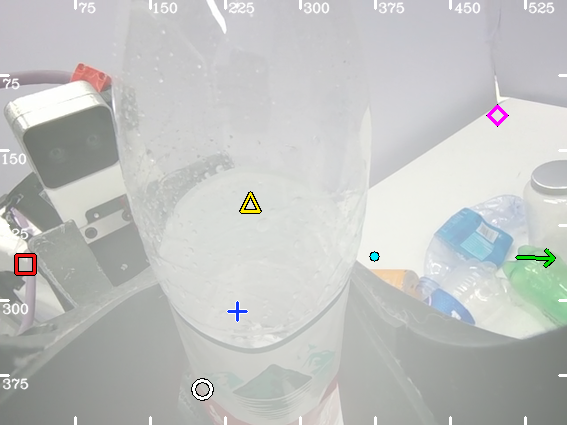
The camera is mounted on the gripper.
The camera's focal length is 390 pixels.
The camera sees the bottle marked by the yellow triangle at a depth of 9.0 centimetres.
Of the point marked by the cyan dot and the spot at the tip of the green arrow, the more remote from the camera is the point marked by the cyan dot.
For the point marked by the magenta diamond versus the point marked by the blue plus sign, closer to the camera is the point marked by the blue plus sign.
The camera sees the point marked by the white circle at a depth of 11.5 centimetres.
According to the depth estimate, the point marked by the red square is 38.6 centimetres from the camera.
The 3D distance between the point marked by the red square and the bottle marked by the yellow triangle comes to 39.8 centimetres.
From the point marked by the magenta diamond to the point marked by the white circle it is 85.5 centimetres.
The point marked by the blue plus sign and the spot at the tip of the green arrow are 47.1 centimetres apart.
